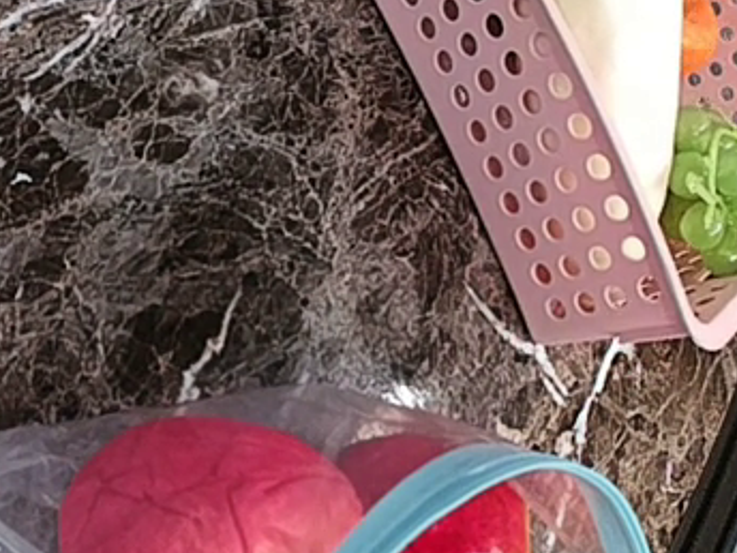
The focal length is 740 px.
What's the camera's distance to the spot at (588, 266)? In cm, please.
26.5 cm or so.
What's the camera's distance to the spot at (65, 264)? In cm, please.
20.5 cm or so.
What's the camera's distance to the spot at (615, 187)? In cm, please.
24.1 cm or so.
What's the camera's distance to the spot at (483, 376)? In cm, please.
28.4 cm or so.
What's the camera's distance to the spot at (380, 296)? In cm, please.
26.5 cm or so.
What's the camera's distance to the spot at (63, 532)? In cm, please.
13.3 cm or so.
